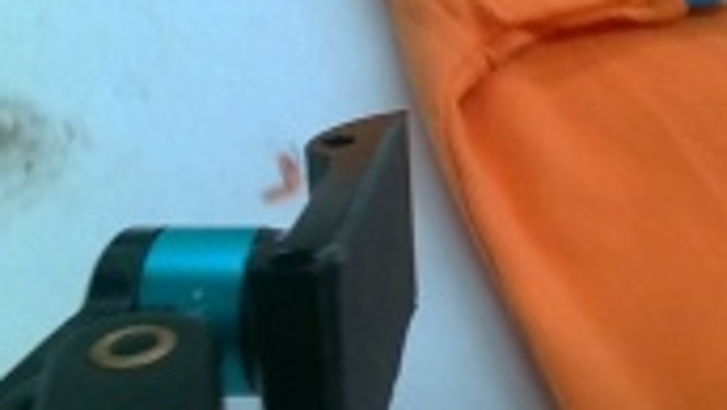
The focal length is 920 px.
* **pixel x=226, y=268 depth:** 8.5 cm
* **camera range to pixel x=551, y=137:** 18.3 cm
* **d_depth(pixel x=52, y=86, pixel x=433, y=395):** 2.9 cm
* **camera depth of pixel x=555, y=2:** 19.7 cm
